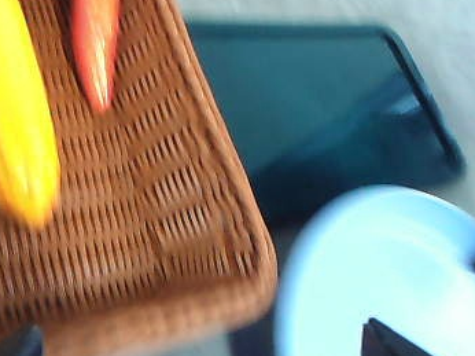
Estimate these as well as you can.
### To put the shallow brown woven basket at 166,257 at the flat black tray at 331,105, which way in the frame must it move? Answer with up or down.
Up

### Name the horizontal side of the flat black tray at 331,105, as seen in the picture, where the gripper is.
Left

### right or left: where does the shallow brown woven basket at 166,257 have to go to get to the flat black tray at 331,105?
Right

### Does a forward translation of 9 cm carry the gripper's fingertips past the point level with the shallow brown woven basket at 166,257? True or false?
False

